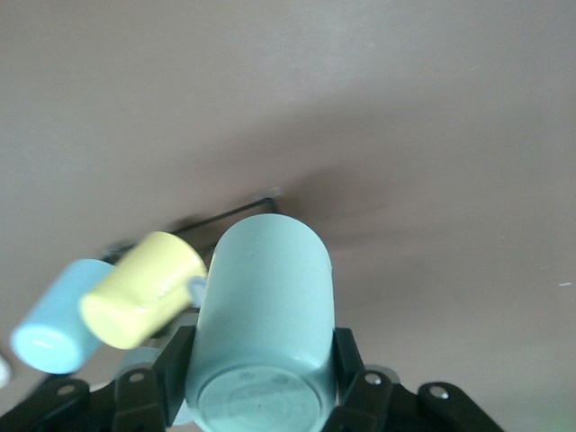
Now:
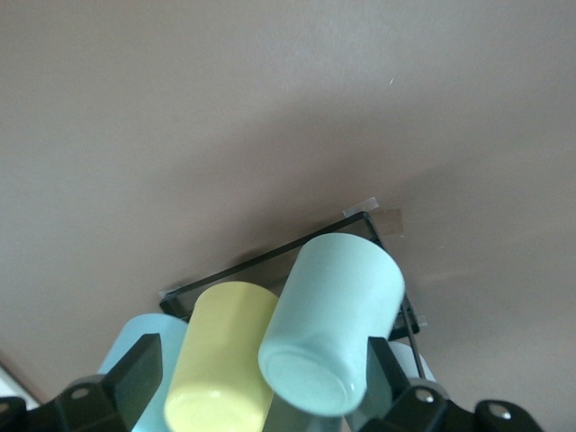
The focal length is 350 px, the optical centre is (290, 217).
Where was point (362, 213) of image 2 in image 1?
[268, 199]
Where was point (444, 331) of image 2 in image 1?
hidden
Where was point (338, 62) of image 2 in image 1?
[252, 81]
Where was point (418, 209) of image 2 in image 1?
[310, 199]
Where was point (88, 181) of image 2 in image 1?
[49, 152]
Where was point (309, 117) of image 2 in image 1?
[228, 120]
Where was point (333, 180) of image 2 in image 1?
[246, 171]
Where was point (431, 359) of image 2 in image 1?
hidden
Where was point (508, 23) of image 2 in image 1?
[374, 68]
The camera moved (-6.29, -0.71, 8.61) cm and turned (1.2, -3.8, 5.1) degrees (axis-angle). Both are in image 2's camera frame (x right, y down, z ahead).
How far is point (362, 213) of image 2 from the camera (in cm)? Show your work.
Same point in image 1: (268, 199)
Lens distortion: small
With the camera's turn undone = (268, 199) rotated by (-1.2, 3.8, -5.1) degrees = (290, 207)
Disparity in x = 290 - 362 = -72 px
Pixels from centre = 290 - 290 = 0 px
Depth = (focal length × move right - pixels from centre × move ahead) / disparity = (350 × (-6.29) - 0 × 8.61) / (-72) = (-2201.5 - 0) / (-72) = -2201.5 / (-72) = 30.6 cm
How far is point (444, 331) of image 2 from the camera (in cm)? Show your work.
Same point in image 1: hidden, so can't triangulate
Depth by eye ≈ 33.8 cm
